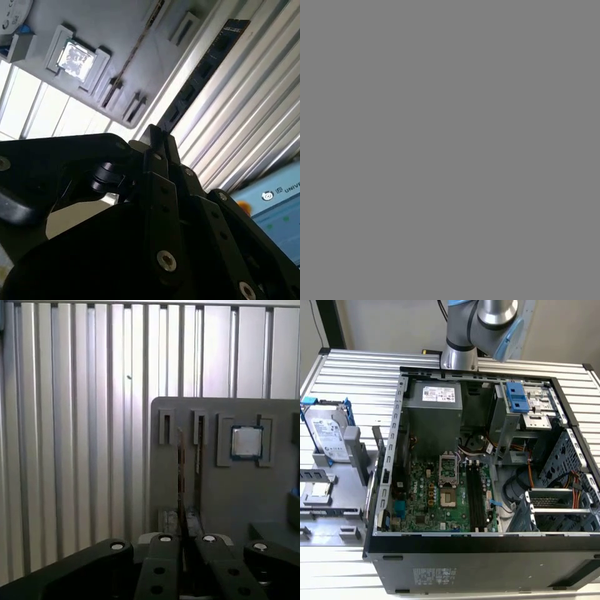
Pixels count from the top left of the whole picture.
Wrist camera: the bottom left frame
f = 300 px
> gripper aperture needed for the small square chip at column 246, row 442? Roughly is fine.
About 3 cm.
